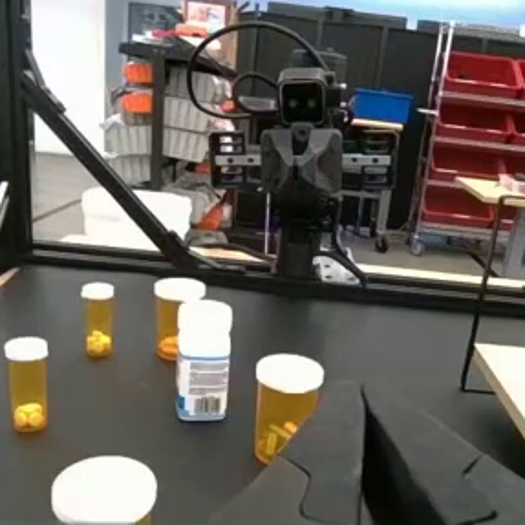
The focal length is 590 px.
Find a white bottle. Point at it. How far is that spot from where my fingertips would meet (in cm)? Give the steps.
Where the fingertips would meet: pixel (356, 402), depth ≈ 10.9 cm
White bottle: pixel (205, 315), depth ≈ 43.5 cm
Forward = object depth − fingertip depth = 43.5 − 10.9 = 32.6 cm
Right of the fingertips ≈ -7.9 cm
Down from the fingertips ≈ -0.8 cm
Total distance = √(forward² + right² + down²) = √(32.6² + (-7.9)² + (-0.8)²) = 33.6 cm
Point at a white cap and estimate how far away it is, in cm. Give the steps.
Location: (107, 487)
Edges: (52, 491), (156, 491)
Size in pixels = 156 − 52 = 104 px
Real size ≈ 4.5 cm
Depth = focal length × real size ÷ size in pixels = 590 × 4.5 ÷ 104 = 25.5 cm
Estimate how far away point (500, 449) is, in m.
0.456
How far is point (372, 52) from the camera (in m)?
4.073
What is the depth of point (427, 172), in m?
4.176
